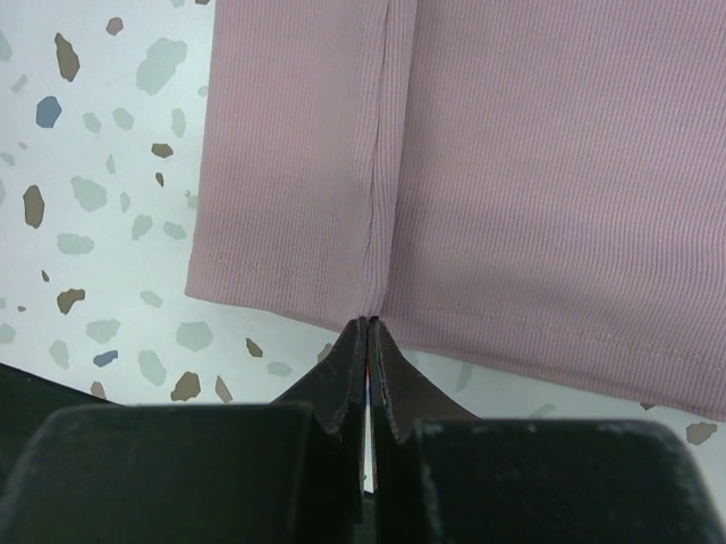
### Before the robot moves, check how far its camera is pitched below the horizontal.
73 deg

